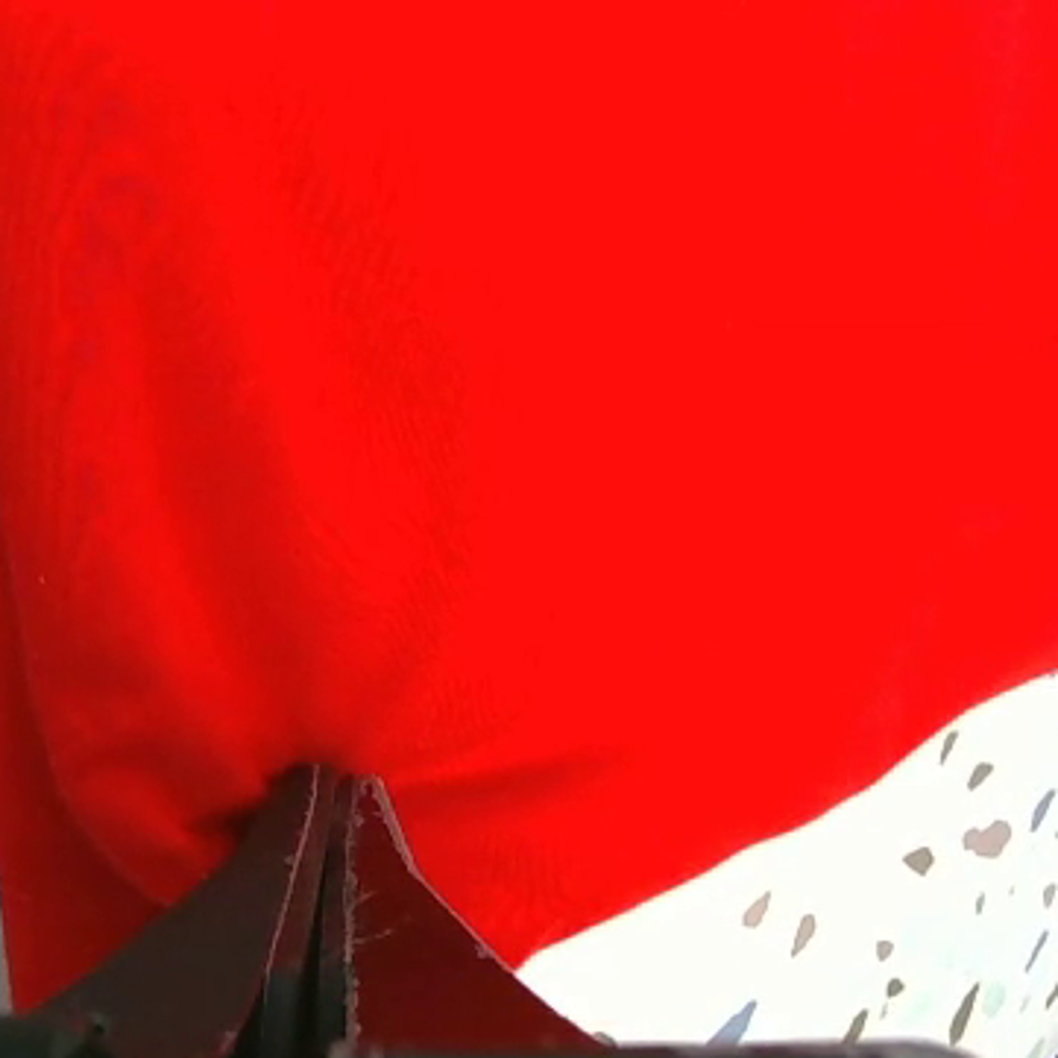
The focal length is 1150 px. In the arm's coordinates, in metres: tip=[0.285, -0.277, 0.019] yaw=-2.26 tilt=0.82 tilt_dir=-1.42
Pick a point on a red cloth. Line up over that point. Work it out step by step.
Red cloth: pixel (526, 361)
Where the gripper would land: (303, 777)
Offset right in the picture ~ 0.033 m
Offset up in the picture ~ 0.054 m
Picture right, in the arm's axes = (cos(yaw), sin(yaw)) = (cos(-2.26), sin(-2.26)) = (-0.636, -0.772)
Picture up, in the arm's axes = (-sin(yaw), cos(yaw)) = (0.772, -0.636)
Move = offset right * picture right + offset up * picture up = 0.033 * (-0.636, -0.772) + 0.054 * (0.772, -0.636) = (0.021, -0.060) m
Target = tip + move = (0.285, -0.277) + (0.021, -0.060) = (0.306, -0.337) m
Distance to move = sqrt(0.021**2 + (-0.060)**2) = 0.064 m
Lined up before moving (within 0.02 m)? 0.064 >= 0.02, so no
